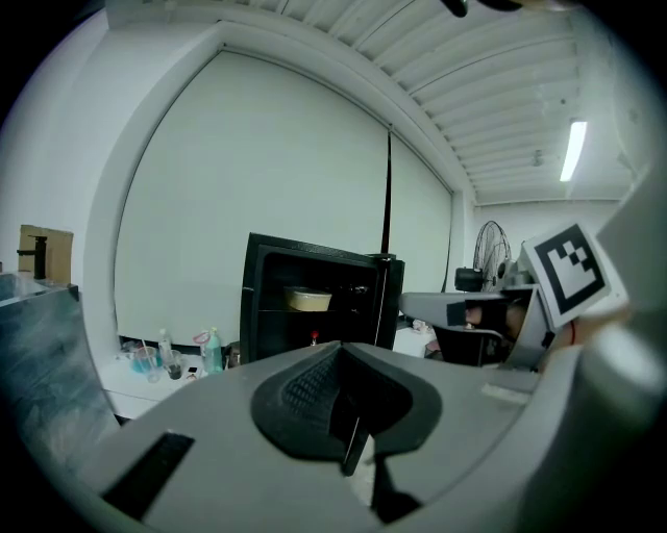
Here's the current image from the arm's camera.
### what is distance of the container at (307, 301) to the camera
I need it in cm. Format: JSON
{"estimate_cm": 41}

### Find the depth of the spot at (253, 224). I need it in cm. Format: JSON
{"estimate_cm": 76}

### 84 centimeters — is the spot at (433, 178) closer than that to the camera? Format: JSON
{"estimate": false}

### From the camera's point of view, is the spot at (428, 202) more than 130 centimeters away? Format: JSON
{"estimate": true}

### how far apart the container at (307, 301) and the spot at (376, 338)
I need it in cm. Format: JSON
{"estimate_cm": 25}

